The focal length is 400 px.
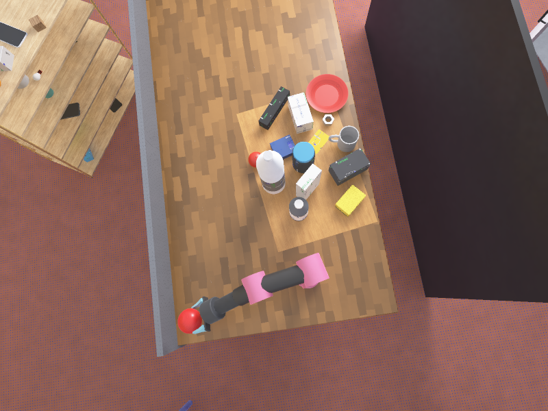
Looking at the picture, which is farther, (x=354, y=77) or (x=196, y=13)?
(x=354, y=77)

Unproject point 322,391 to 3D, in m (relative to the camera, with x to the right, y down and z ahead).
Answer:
(0.254, 0.963, 2.086)

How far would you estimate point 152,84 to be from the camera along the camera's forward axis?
1.610 m

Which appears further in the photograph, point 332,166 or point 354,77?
point 354,77

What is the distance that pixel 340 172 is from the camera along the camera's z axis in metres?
1.429

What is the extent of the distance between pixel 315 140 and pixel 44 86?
1271 millimetres

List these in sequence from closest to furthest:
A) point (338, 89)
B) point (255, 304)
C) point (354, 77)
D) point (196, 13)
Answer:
point (255, 304)
point (338, 89)
point (196, 13)
point (354, 77)

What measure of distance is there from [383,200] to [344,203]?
907 millimetres

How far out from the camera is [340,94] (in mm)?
1565

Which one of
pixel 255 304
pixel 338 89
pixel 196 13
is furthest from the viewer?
pixel 196 13

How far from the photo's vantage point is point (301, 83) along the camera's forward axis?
1.591 metres

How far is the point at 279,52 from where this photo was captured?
162.5 cm

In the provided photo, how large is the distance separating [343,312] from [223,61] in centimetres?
108.0

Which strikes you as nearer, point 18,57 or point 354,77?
point 18,57

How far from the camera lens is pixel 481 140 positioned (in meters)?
1.320

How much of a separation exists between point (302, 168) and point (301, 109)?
0.226 meters

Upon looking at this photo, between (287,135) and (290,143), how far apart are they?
0.032 metres

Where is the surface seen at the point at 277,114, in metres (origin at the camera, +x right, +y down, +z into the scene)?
(0.012, -0.350, 1.555)

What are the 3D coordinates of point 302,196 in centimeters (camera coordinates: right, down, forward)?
(10.1, -3.0, 143.1)

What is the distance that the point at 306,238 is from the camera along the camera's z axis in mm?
1462

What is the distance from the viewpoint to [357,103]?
94.78 inches

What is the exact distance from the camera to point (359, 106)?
2.402 metres

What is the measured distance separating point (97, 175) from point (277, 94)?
1.394 m
